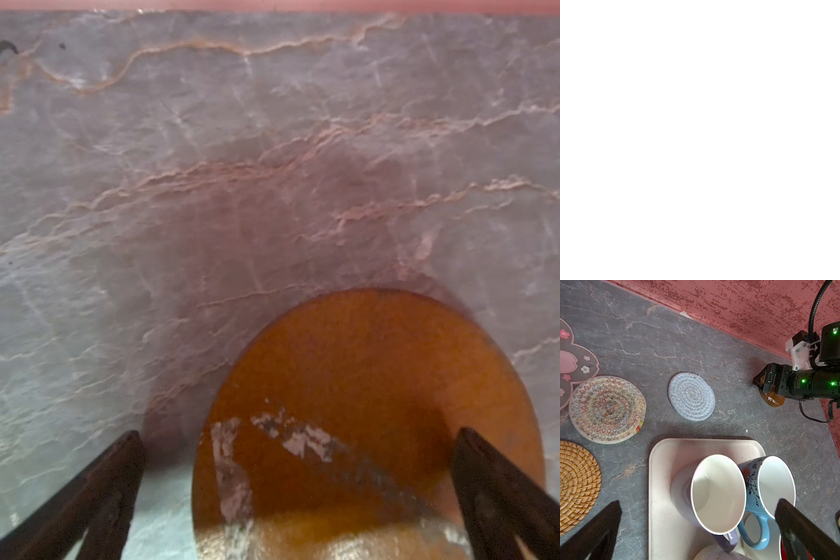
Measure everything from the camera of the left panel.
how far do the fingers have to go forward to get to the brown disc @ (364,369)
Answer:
0.6 cm
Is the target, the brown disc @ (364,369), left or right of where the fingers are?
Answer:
right
